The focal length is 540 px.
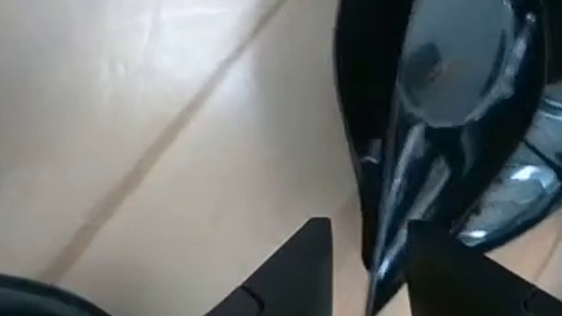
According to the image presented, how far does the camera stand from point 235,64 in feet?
0.40

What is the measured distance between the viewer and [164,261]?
12.4 cm

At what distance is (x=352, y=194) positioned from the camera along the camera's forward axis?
0.14 metres

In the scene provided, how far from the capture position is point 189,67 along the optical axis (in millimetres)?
120

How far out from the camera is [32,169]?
0.11 m

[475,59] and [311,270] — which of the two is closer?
[311,270]

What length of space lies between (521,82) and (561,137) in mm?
19

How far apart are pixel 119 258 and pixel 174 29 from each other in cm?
5.1

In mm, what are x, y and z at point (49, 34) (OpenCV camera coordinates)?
(-45, -24, 109)

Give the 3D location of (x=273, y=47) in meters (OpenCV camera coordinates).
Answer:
(-0.001, -0.026, 0.126)

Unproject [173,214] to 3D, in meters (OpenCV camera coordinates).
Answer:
(-0.024, 0.012, 0.123)

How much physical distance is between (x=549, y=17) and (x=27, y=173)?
11.8 cm

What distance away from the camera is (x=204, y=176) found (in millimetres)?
124

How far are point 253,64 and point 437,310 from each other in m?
0.07

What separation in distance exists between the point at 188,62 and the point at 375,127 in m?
0.04

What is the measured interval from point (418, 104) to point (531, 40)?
0.110ft

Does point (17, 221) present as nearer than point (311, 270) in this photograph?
No

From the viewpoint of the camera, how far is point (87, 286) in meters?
0.12

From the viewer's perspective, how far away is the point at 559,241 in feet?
0.57

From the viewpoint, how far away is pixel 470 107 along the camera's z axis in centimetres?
11.6
